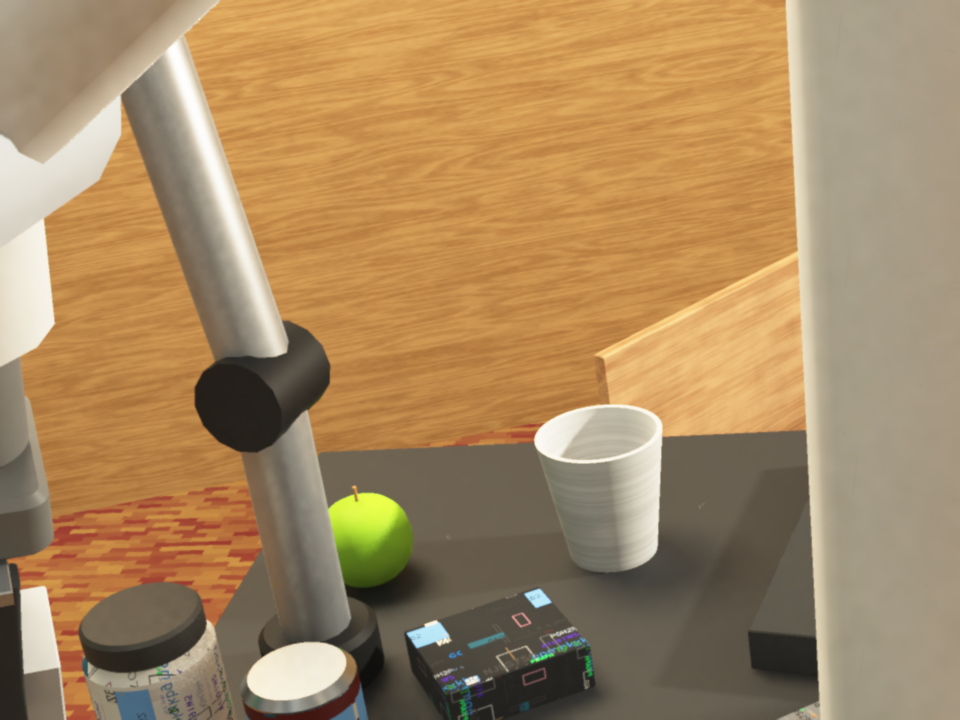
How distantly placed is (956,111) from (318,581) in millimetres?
598

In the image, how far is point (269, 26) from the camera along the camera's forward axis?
9.512 feet

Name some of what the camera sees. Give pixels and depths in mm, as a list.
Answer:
- cup (605, 490): 1014 mm

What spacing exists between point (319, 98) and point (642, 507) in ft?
6.70

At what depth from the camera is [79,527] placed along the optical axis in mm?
3132

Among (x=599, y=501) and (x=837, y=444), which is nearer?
(x=837, y=444)

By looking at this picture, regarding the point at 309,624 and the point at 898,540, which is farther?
the point at 309,624

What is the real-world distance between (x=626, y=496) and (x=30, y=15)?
24.76 inches

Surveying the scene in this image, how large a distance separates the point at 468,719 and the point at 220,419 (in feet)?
0.70

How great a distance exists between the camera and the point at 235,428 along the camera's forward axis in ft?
2.94

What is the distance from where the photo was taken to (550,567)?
106.3cm

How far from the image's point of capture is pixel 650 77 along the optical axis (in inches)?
119.05

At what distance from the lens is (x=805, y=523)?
1.01 metres

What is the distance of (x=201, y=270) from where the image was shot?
2.864 ft

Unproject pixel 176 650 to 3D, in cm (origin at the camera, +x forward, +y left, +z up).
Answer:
(77.4, 14.1, -13.5)

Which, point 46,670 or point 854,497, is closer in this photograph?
point 854,497

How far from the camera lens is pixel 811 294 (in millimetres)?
463

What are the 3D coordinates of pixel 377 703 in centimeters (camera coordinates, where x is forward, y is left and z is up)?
(95.3, 5.9, -19.6)
